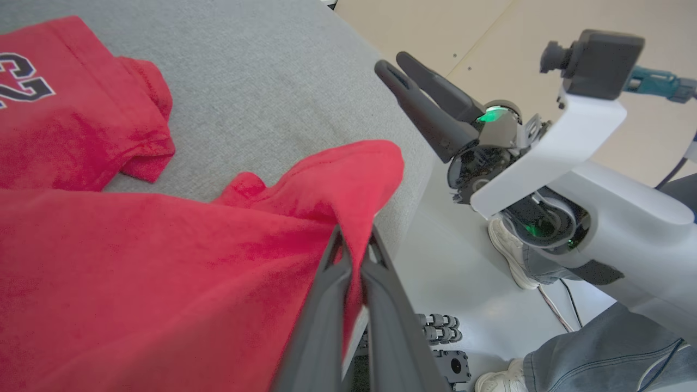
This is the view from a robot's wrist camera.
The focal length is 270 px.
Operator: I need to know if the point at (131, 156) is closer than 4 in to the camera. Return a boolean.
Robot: false
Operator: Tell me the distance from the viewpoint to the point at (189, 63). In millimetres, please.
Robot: 245 mm
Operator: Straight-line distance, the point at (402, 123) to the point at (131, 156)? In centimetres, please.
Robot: 32.4 cm
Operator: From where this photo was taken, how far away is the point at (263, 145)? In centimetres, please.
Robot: 23.6 cm
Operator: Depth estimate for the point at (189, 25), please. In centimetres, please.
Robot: 28.0 cm
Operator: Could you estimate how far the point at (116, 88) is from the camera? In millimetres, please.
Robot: 157 mm
